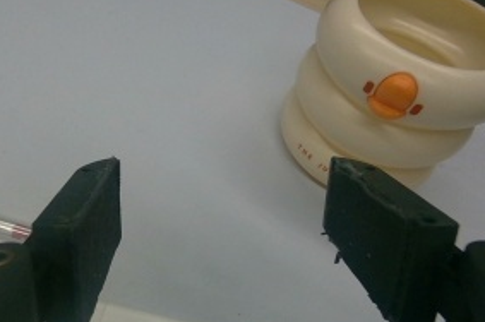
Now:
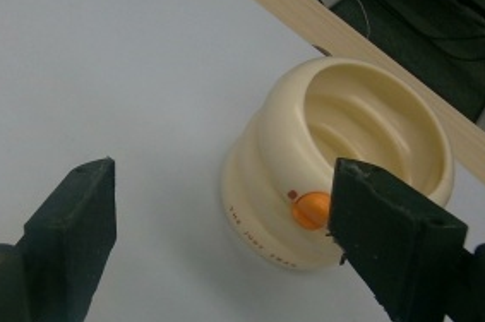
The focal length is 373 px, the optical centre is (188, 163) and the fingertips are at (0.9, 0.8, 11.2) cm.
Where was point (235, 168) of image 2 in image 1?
[295, 107]
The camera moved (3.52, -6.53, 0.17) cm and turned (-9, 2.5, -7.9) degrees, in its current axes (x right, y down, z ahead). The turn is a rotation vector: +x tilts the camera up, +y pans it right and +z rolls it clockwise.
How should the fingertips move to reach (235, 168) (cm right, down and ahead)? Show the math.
Match in image 1: (295, 107)
Lens distortion: small
Without the rotation = (295, 107) rotated by (9, -2.5, 7.9) degrees = (292, 61)
Disparity in y = 61 − 168 = -107 px
Pixels from centre = 61 − 163 = -102 px
Depth = (focal length × move down − pixels from centre × move ahead) ÷ disparity = (373 × (-6.53) − (-102) × 0.17) ÷ (-107) = (-2435.69 − (-17.34)) ÷ (-107) = -2418.35 ÷ (-107) = 22.6 cm
Right of the camera = (x − centre x) × depth ÷ focal length = (235 − 188) × 22.6 ÷ 373 = 2.8 cm
Down from the camera = (y − centre y) × depth ÷ focal length = (168 − 163) × 22.6 ÷ 373 = 0.3 cm
Offset = (right, down, depth) − fingertips = (2.8, 0.3, 22.6) − (0.9, 0.8, 11.2) = (1.9, -0.5, 11.4) cm
If I closed now, would that point be between the fingertips? no
